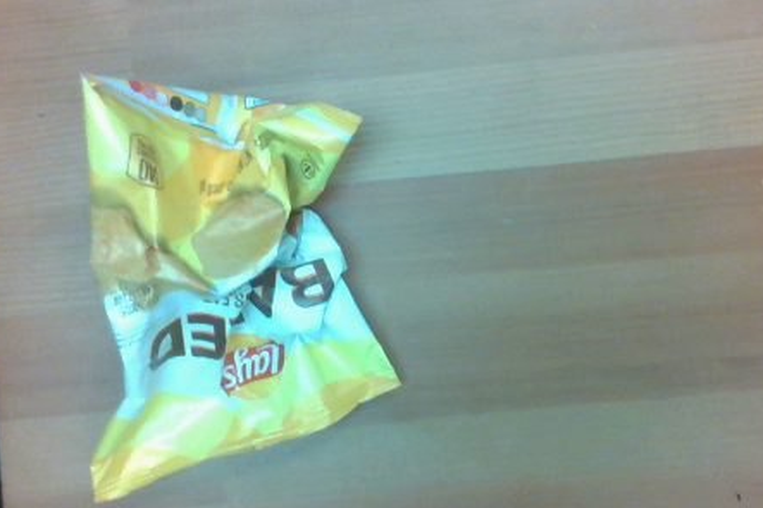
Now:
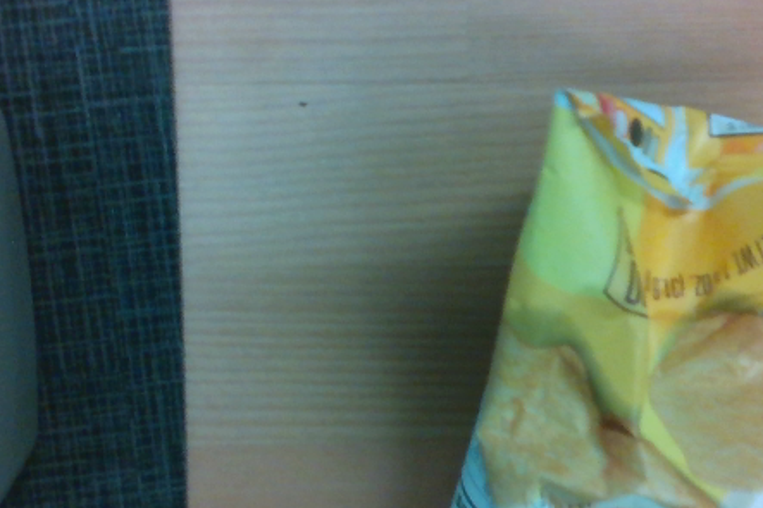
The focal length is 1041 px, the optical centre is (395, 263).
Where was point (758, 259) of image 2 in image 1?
[244, 163]
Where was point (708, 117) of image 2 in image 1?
[245, 99]
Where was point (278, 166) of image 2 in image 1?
[29, 151]
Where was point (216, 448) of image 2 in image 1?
[4, 318]
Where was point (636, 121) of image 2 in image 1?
[176, 98]
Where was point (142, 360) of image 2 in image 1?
hidden
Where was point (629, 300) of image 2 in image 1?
[141, 178]
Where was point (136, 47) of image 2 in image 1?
hidden
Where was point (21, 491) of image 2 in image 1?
hidden
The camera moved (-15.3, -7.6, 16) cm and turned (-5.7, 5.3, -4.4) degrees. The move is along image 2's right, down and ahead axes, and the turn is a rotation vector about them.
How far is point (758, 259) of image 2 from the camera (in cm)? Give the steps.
In image 1: (244, 163)
Lens distortion: small
With the camera's turn undone = (244, 163) rotated by (5.7, -5.3, 4.4) degrees = (153, 39)
Shift in x = 153 - 758 = -605 px
Pixels from centre = 153 - 395 = -242 px
Depth = (focal length × move right - pixels from centre × move ahead) / shift = (1041 × (-15.3) - (-242) × 16) / (-605) = (-15927.3 - (-3872)) / (-605) = -12055.3 / (-605) = 19.9 cm
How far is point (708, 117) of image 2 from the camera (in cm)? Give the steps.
In image 1: (245, 99)
Lens distortion: small
With the camera's turn undone = (245, 99) rotated by (5.7, -5.3, 4.4) degrees = (158, -28)
Shift in x = 158 - 708 = -550 px
Pixels from centre = 158 - 395 = -237 px
Depth = (focal length × move right - pixels from centre × move ahead) / shift = (1041 × (-15.3) - (-237) × 16) / (-550) = (-15927.3 - (-3792)) / (-550) = -12135.3 / (-550) = 22.1 cm
